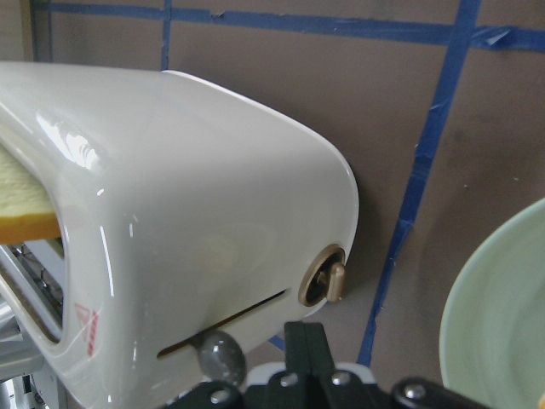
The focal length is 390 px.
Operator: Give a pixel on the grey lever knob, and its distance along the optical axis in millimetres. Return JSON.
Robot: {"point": [219, 357], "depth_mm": 158}
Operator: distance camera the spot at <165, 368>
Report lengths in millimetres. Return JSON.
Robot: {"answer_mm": 159}
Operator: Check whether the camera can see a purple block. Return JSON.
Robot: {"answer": false}
